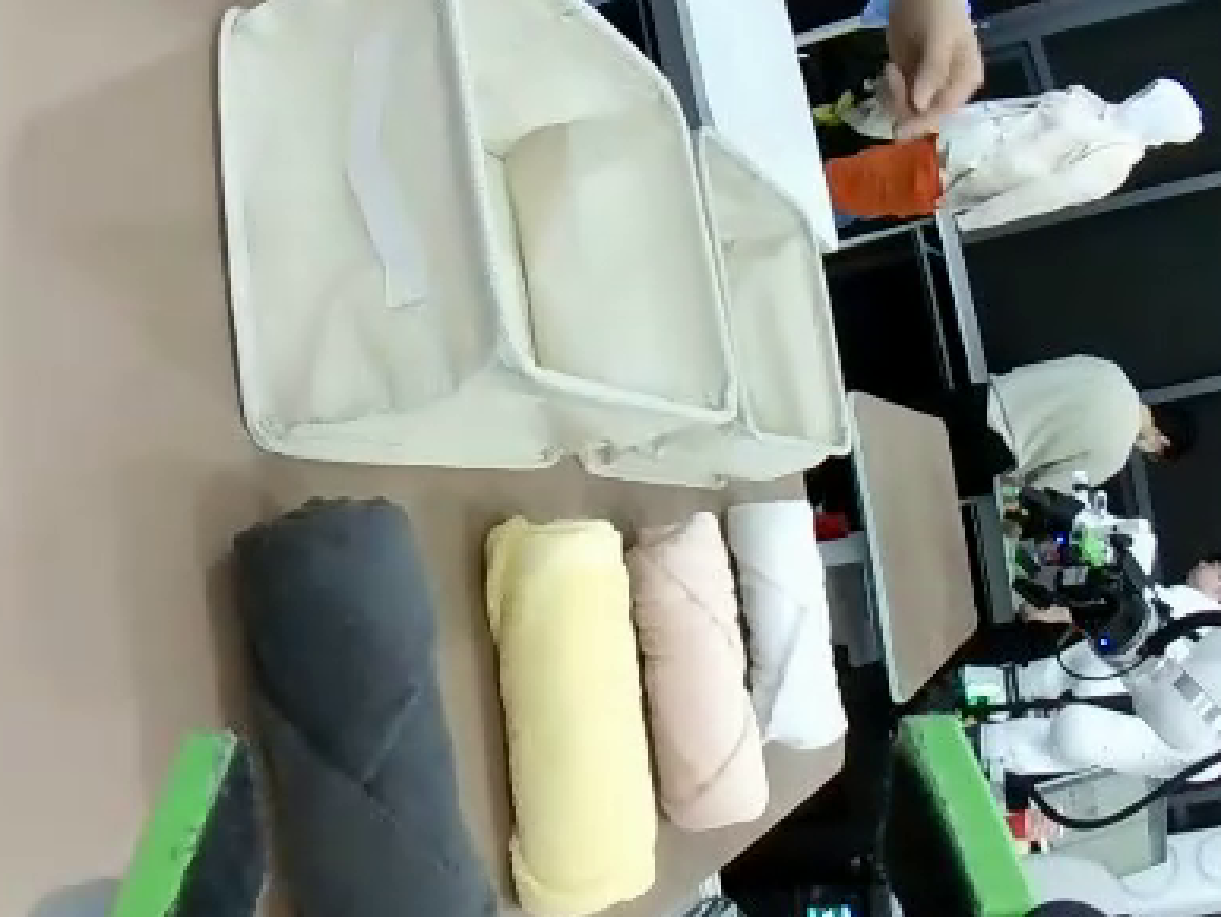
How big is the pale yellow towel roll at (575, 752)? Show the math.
Actual span ≈ 20.7 cm
Endpoints: (555, 522), (590, 913)
Span in the image = √((590 - 555)² + (913 - 522)²) = 393 px
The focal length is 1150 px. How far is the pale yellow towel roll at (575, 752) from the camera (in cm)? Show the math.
Depth = focal length · actual span / span in the image = 1150 · 20.7 / 393 = 60.6 cm
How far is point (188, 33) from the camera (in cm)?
49.0
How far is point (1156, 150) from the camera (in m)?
4.12
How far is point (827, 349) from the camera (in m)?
0.97
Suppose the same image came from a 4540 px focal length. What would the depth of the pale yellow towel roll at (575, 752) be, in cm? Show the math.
Depth = focal length · actual span / span in the image = 4540 · 20.7 / 393 = 239.1 cm
